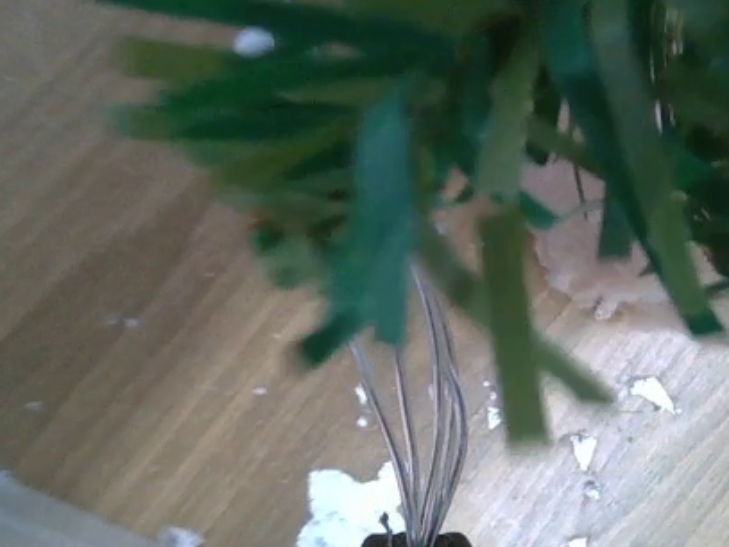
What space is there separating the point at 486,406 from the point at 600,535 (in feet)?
0.156

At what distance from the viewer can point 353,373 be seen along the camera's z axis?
16.6cm

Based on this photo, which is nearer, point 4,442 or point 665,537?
point 4,442

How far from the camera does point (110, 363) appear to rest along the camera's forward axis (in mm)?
158

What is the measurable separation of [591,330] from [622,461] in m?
0.036

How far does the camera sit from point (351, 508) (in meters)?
0.165

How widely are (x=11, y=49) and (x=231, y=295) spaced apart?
6.9cm

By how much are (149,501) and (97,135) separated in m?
0.082

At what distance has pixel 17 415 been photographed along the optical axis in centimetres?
15.5

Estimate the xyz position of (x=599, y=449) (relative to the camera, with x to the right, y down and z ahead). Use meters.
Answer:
(0.061, 0.045, 0.176)

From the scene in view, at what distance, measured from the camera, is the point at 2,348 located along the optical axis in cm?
15.5

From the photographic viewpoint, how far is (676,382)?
180mm

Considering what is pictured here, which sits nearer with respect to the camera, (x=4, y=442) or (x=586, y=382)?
(x=4, y=442)

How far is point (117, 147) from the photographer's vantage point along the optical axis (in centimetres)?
16.0

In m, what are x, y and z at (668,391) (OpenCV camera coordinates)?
(0.081, 0.031, 0.179)

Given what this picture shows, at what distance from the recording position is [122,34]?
0.161 m

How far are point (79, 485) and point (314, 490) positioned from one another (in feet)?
0.170

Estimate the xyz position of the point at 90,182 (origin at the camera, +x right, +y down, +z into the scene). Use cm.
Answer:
(-6.0, -2.0, 15.9)

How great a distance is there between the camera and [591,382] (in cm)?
17.5
